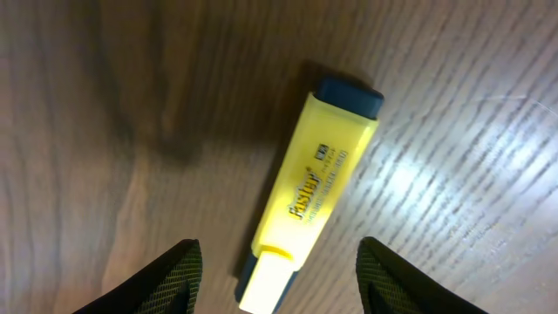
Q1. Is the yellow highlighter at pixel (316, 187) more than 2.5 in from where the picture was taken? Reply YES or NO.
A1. YES.

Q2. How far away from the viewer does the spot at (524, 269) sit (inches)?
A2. That's 4.9 in.

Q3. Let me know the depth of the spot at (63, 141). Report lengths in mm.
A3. Roughly 130 mm from the viewpoint.

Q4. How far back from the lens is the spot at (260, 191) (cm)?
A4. Estimated at 12.7 cm.

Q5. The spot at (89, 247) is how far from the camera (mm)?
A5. Maybe 156 mm.

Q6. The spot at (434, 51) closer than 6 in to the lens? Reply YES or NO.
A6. YES.

